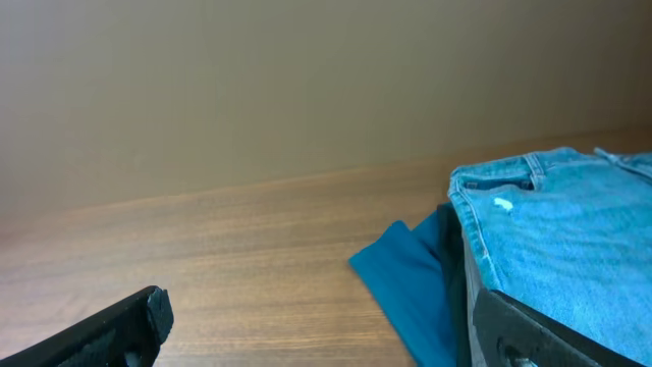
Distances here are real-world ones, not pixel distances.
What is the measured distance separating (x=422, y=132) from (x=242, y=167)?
34.3cm

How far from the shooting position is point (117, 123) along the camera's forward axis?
0.627 meters

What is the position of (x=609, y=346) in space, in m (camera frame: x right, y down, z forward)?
(0.188, 0.107, 0.215)

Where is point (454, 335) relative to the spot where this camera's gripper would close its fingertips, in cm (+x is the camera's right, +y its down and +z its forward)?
(10.8, 9.0, 17.2)

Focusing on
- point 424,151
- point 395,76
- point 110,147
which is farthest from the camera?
point 110,147

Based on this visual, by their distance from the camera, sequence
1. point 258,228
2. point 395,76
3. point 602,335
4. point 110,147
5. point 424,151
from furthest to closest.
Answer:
point 110,147 > point 424,151 > point 395,76 > point 258,228 > point 602,335

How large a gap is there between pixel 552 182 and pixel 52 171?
35.32 inches

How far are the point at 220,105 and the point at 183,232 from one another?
0.230 metres

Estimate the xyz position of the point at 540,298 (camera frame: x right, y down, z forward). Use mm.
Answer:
(163, 87, 246)

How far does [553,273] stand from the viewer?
0.261 meters

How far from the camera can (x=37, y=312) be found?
424 millimetres

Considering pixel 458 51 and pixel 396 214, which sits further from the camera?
pixel 458 51

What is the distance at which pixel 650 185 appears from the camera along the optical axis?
33.7 cm

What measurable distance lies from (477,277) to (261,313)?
213 millimetres

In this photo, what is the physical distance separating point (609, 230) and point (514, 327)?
12.20 inches

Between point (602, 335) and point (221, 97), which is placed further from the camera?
point (221, 97)

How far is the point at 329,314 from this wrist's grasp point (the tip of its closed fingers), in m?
0.251

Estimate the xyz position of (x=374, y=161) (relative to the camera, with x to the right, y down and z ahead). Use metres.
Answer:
(0.096, -0.039, 0.619)

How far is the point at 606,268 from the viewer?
0.862 feet

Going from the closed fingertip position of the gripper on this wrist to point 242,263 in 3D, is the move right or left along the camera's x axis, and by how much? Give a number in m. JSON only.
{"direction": "left", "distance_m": 0.104}

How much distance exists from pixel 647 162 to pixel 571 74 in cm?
21.1

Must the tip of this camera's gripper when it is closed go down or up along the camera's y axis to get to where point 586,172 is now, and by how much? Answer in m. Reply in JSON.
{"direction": "up", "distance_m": 0.046}

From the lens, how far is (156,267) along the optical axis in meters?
0.459

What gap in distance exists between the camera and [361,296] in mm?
339

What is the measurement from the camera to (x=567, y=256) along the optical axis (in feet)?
0.907

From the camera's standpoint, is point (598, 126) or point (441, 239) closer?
point (441, 239)

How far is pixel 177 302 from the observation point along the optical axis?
0.387 m
